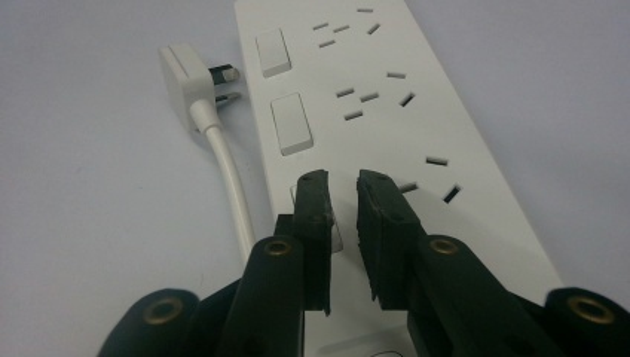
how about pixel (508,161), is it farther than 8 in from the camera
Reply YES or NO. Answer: NO
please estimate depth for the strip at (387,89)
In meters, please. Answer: It's roughly 0.137 m from the lens.
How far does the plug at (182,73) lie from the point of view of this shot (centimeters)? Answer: Somewhere near 15.1 cm.
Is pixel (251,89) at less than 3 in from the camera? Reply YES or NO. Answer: NO
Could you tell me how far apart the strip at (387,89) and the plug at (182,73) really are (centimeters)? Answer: Straight line: 9.5 cm.
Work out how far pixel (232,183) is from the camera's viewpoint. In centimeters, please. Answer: 13.8 cm.
